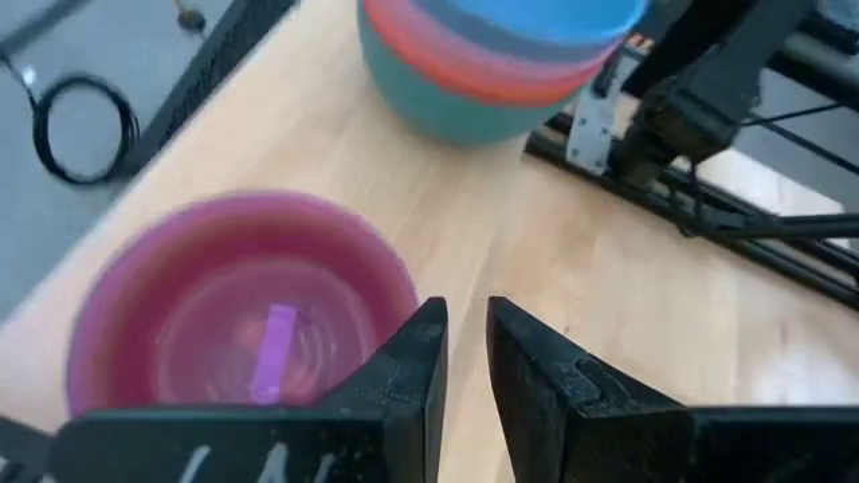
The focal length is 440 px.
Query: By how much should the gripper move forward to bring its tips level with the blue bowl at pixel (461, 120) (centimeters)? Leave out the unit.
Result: 16.9
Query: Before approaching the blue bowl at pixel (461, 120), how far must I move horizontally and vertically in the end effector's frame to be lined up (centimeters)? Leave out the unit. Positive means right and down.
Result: 0.6, -3.8
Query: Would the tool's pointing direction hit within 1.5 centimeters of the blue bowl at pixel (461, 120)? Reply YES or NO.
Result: NO
